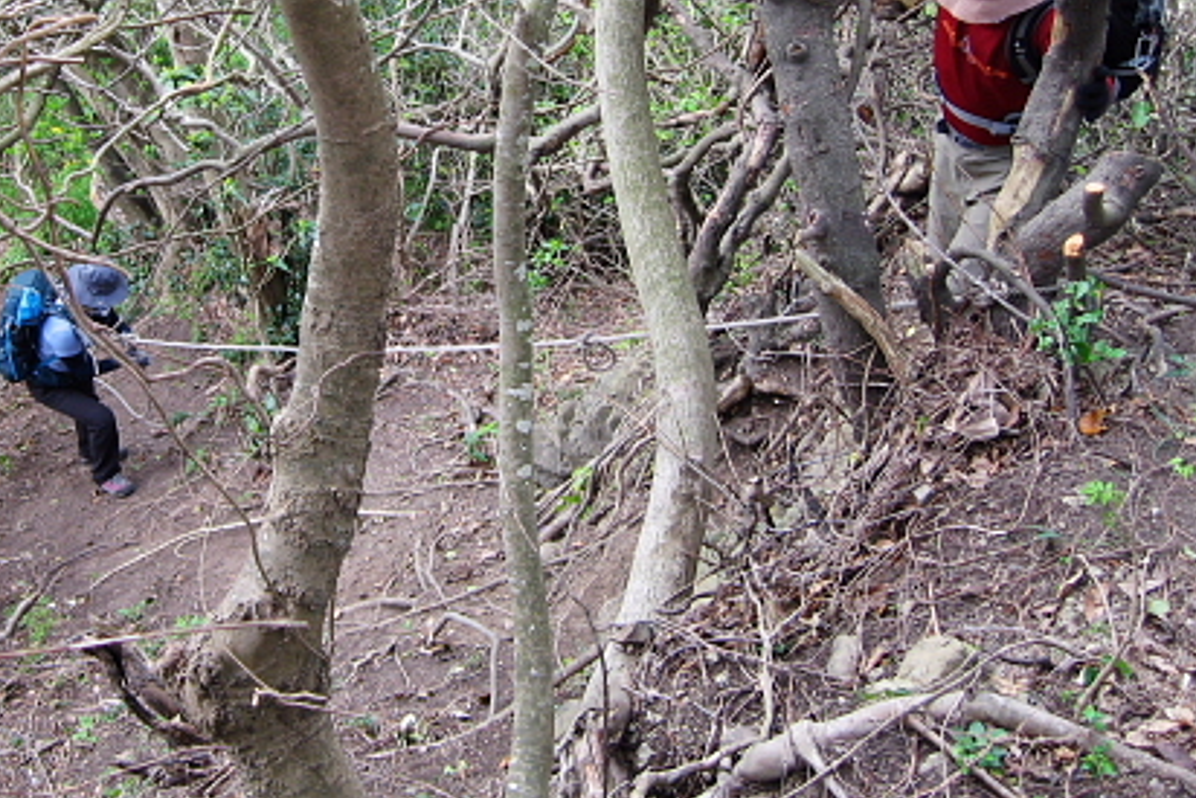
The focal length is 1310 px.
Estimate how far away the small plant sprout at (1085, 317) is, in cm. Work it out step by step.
Edge pixels: (1065, 282), (1094, 365)
True span ≈ 26.3 cm
Span in pixels = sqrt((1094 - 1065)^2 + (365 - 282)^2) = 88 px
Distance = focal length * true span / span in pixels = 1310 * 26.3 / 88 = 391.5 cm
